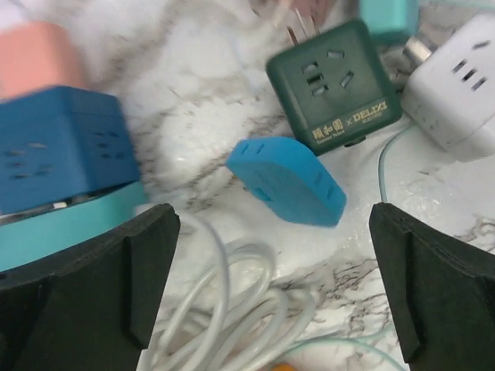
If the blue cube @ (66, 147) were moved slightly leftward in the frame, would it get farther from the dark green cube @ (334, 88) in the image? yes
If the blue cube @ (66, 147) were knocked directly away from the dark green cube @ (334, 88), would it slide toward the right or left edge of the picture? left
